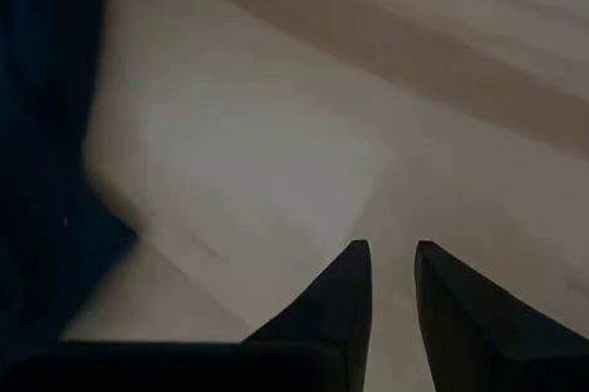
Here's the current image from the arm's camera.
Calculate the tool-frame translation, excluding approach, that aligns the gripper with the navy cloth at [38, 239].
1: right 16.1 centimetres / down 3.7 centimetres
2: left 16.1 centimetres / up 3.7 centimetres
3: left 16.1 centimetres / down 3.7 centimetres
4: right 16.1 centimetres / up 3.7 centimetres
3
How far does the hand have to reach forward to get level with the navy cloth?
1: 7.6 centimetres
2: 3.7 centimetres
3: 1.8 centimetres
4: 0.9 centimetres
1
